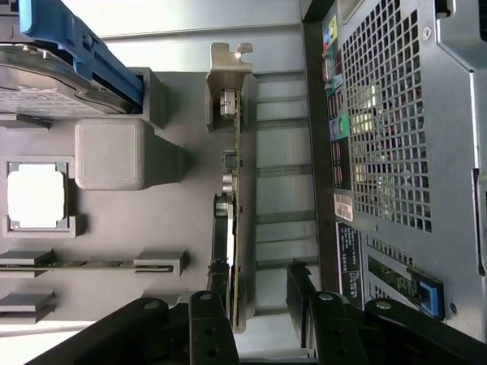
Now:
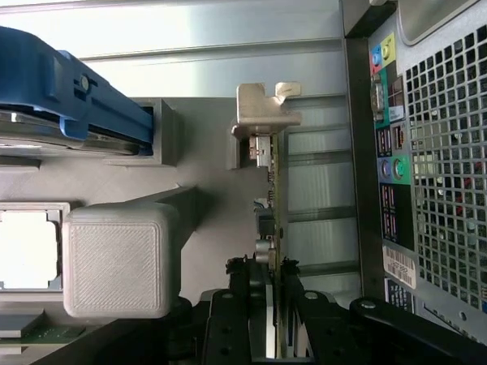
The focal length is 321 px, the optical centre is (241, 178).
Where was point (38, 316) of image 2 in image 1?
[48, 252]
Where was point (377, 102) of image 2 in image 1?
[326, 74]
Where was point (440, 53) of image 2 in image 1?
[359, 26]
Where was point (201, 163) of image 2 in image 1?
[184, 126]
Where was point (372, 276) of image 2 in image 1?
[325, 220]
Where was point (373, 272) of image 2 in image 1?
[326, 218]
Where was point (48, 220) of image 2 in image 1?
[56, 170]
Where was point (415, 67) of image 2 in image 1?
[347, 41]
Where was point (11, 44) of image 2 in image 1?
[47, 3]
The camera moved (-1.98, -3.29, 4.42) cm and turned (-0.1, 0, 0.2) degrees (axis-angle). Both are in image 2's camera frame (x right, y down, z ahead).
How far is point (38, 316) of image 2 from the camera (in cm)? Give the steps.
In image 1: (48, 252)
Lens distortion: small
Corrected for the turn = (48, 252) rotated by (0.1, 0, -0.2) degrees = (48, 252)
Disparity in y = 252 - 316 = -64 px
Pixels from centre = 252 - 178 = 74 px
Depth = (focal length × move down - pixels from centre × move ahead) / disparity = (321 × (-3.29) - 74 × 4.42) / (-64) = (-1056.09 - 327.08) / (-64) = -1383.17 / (-64) = 21.6 cm
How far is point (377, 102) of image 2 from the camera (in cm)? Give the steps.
In image 1: (326, 74)
Lens distortion: small
Corrected for the turn = (326, 74) rotated by (0.1, 0, -0.2) degrees = (326, 73)
Disparity in x = 326 - 377 = -51 px
Pixels from centre = 326 - 241 = 85 px
Depth = (focal length × move right - pixels from centre × move ahead) / disparity = (321 × (-1.98) - 85 × 4.42) / (-51) = (-635.58 - 375.7) / (-51) = -1011.28 / (-51) = 19.8 cm
